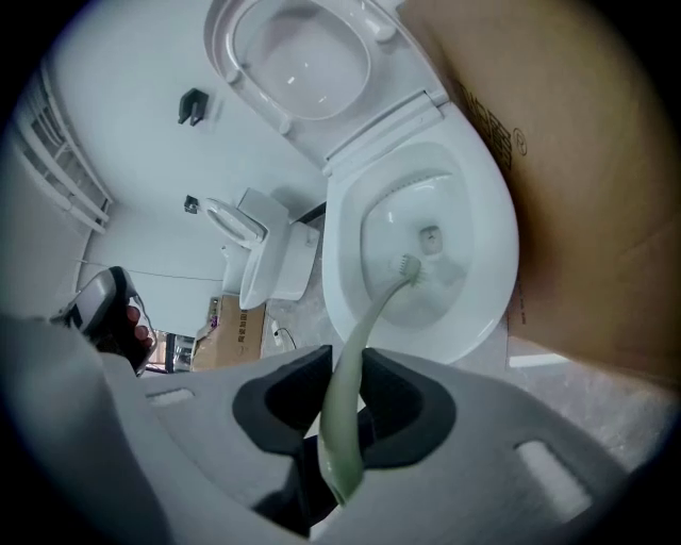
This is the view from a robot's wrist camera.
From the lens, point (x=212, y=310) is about 1.63 m away.
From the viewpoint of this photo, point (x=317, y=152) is 0.39 m away.
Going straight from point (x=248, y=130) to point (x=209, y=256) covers 2.21 m.
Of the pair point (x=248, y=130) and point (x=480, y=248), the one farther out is point (x=248, y=130).
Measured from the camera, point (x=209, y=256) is 2.06 m away.
